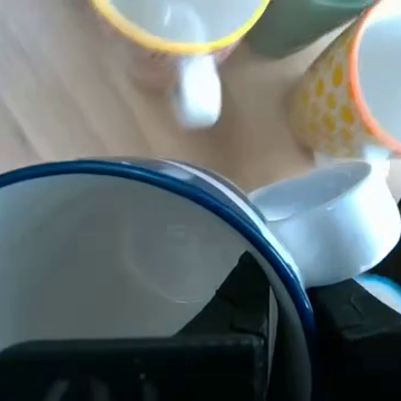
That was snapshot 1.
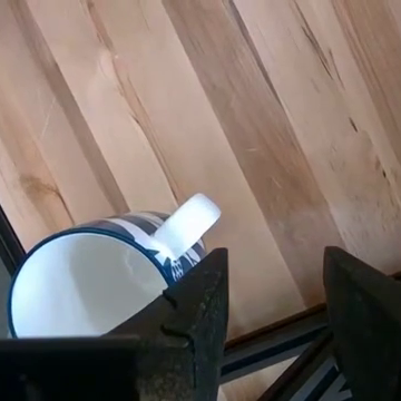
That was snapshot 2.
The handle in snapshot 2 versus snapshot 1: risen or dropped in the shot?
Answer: dropped
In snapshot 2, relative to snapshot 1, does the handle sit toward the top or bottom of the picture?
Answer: bottom
